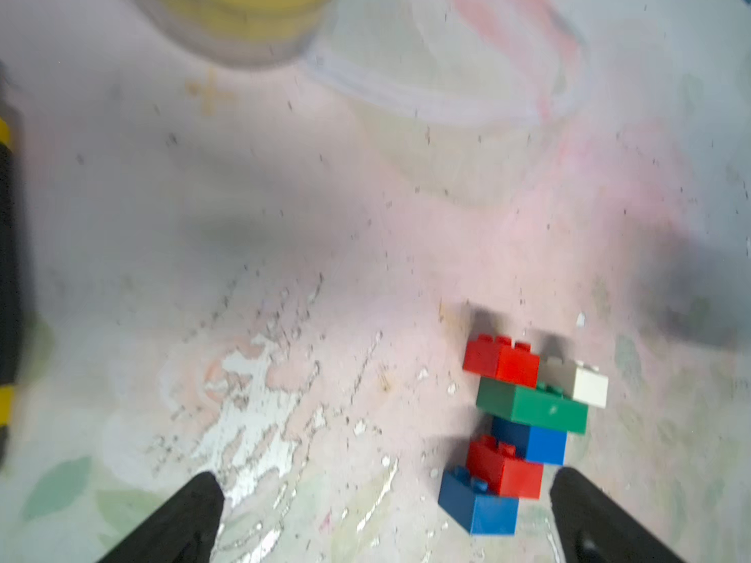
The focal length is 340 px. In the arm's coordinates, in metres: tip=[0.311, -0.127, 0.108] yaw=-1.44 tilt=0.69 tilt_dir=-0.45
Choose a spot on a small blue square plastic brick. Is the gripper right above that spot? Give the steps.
Small blue square plastic brick: at (485, 513)
Where the gripper would land: (310, 396)
Gap right in the image ≈ 0.094 m
Gap up in the image ≈ -0.063 m
Image right, in the arm's axes = (cos(yaw), sin(yaw)) = (cos(-1.44), sin(-1.44)) = (0.130, -0.991)
Image up, in the arm's axes = (-sin(yaw), cos(yaw)) = (0.991, 0.130)
Move = gap right × image right + gap up × image up = 0.094 × (0.130, -0.991) + (-0.063) × (0.991, 0.130) = (-0.050, -0.101) m
Goal = tip + move = (0.311, -0.127) + (-0.050, -0.101) = (0.261, -0.228) m
Distance to move = √((-0.050)² + (-0.101)²) = 0.113 m
Lined up (within 0.02 m)? 0.113 ≥ 0.02, so no
